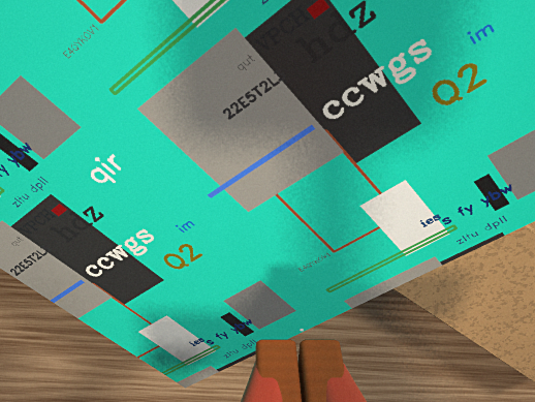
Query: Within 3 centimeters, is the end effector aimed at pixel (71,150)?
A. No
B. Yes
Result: A
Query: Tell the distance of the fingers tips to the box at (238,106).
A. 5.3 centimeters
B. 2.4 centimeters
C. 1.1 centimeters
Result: A
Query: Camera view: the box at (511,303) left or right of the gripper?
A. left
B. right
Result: B
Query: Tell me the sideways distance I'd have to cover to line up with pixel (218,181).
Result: left by 1.7 centimeters
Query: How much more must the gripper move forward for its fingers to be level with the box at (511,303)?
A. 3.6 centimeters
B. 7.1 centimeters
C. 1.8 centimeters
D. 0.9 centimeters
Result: B
